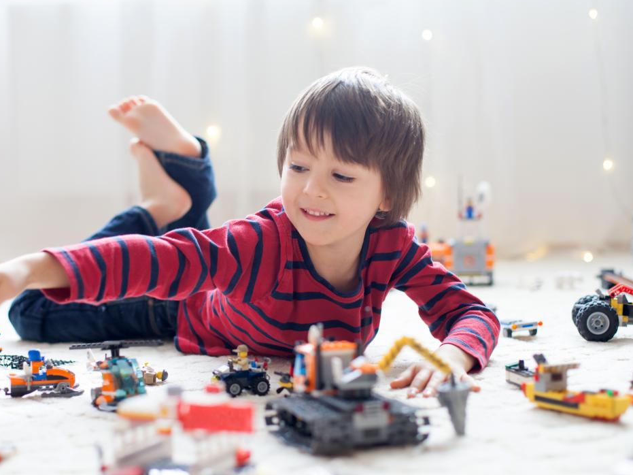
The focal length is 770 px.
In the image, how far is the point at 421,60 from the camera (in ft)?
8.98

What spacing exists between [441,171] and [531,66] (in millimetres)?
512

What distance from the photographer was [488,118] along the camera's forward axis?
9.10 ft

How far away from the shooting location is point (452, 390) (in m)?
0.77

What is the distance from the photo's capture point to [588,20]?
2.80 metres

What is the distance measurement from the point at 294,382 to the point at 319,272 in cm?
33

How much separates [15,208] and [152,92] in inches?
25.3

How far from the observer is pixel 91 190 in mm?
2715

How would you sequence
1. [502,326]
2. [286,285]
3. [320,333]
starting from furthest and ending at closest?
[502,326]
[286,285]
[320,333]

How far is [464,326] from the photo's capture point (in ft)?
3.69

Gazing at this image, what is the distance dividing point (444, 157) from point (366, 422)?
214 centimetres

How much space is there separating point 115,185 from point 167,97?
361mm

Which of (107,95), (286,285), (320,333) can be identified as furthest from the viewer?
(107,95)

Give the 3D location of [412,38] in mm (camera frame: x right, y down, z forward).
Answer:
(340, -706, 2729)

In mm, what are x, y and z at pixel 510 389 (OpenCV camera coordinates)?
(248, 194, 985)

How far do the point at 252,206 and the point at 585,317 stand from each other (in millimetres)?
1587

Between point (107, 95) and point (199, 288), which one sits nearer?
point (199, 288)

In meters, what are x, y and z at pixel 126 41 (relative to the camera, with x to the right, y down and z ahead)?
(-0.67, -0.69, 2.68)

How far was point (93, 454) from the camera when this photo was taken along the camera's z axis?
29.1 inches

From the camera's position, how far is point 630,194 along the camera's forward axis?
286 centimetres

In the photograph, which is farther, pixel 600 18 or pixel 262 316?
pixel 600 18

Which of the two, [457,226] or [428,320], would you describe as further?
[457,226]

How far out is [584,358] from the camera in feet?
3.81
